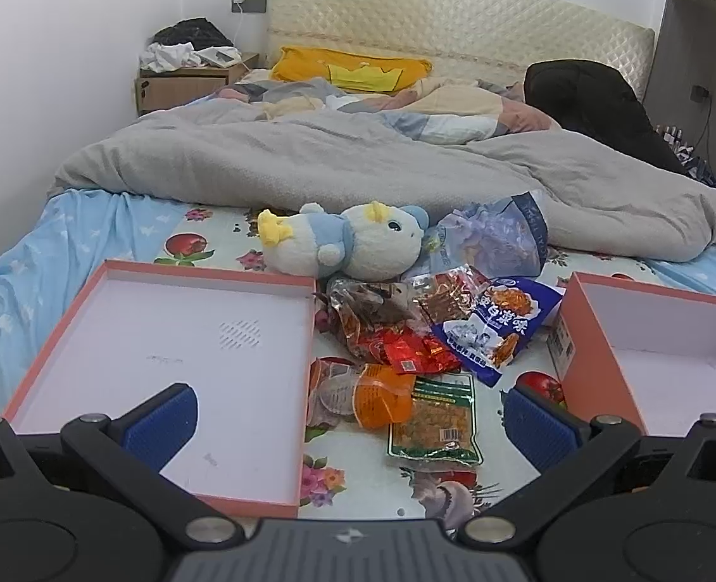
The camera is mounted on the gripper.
Could you tell me how far apart point 361,81 and point 458,152 really are? -> around 78.4 centimetres
Can you see the blue-and-white bag? Reply YES or NO. -> YES
Could you estimate how far point 602,70 is from the camera? -> around 125.9 centimetres
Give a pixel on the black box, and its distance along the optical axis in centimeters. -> not in this picture
Find the pale blue bag. Give the pixel, then the depth in centimeters. -> 492,239, 70.8 centimetres
